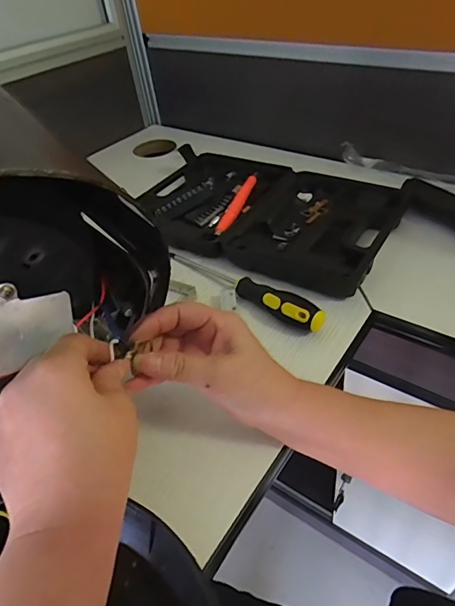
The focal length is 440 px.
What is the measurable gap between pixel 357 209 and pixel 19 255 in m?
0.45

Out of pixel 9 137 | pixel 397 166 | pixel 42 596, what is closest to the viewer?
pixel 42 596

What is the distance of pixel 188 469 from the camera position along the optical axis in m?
0.35

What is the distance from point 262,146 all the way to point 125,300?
20.45 inches

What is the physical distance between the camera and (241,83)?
0.73m

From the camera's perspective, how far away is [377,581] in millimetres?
915

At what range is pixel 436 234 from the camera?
51.4 centimetres

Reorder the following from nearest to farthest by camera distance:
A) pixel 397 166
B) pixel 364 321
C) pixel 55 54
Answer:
1. pixel 364 321
2. pixel 397 166
3. pixel 55 54

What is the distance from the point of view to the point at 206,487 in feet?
1.11

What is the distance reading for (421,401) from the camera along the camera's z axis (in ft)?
1.77

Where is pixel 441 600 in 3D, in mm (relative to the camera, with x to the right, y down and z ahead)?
(257, 356, 521)

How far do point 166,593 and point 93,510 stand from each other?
0.11 m

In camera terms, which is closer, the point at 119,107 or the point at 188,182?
the point at 188,182

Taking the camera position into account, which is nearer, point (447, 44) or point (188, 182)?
point (447, 44)

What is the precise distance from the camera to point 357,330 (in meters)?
0.45

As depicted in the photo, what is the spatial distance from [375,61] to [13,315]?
0.56 m

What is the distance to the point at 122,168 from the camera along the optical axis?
2.484 feet

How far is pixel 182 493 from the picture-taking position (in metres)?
0.34

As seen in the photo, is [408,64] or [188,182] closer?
[408,64]

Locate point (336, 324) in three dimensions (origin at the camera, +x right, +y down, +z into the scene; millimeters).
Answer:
(114, 22, 450)

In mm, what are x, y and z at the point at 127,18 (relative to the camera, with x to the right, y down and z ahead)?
(-178, -515, 789)

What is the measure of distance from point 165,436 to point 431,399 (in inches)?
13.08

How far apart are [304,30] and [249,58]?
98 millimetres
